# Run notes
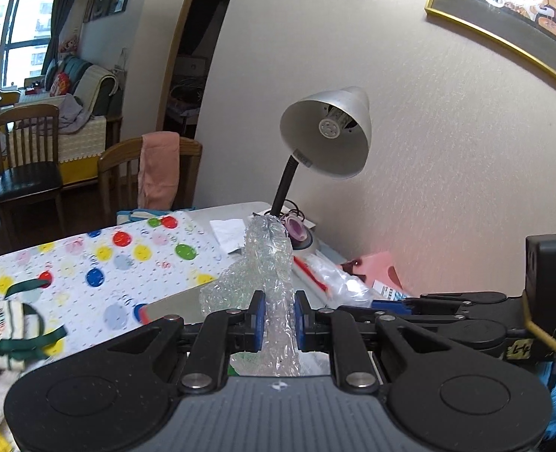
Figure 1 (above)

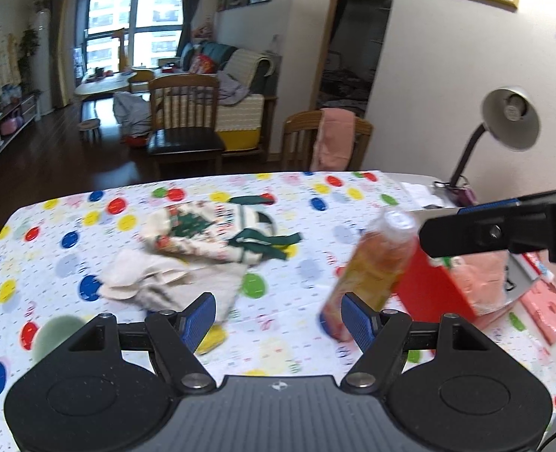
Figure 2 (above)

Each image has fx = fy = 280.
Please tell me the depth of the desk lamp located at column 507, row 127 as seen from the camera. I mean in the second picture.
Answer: Approximately 42.2 centimeters.
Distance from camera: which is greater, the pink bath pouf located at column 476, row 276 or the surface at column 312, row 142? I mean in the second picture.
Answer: The surface at column 312, row 142.
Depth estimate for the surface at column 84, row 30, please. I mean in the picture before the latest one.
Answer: Approximately 232.9 centimeters.
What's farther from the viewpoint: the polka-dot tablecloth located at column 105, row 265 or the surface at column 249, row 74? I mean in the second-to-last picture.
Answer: The surface at column 249, row 74.
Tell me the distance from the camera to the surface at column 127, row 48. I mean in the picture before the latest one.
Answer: Approximately 146.6 centimeters.
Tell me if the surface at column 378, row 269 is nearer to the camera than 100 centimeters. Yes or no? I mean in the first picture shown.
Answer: Yes.
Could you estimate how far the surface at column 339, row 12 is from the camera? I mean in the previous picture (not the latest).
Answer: Approximately 59.0 centimeters.
